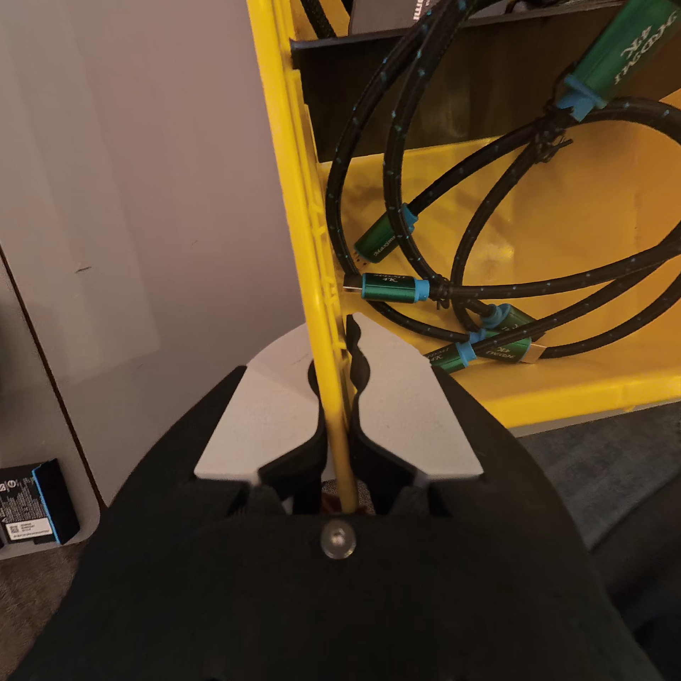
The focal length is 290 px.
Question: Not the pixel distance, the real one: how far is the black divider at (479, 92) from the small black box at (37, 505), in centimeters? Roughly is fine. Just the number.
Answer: 34

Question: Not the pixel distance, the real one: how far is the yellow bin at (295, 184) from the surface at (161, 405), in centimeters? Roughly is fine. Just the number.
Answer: 17

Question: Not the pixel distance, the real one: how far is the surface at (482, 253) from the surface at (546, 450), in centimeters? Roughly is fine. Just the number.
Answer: 15

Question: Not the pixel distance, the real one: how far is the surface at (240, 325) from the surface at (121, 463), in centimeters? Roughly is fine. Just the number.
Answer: 12

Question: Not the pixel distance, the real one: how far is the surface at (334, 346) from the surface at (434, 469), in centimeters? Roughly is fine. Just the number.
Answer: 5

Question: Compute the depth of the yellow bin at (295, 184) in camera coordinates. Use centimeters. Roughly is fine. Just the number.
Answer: 8

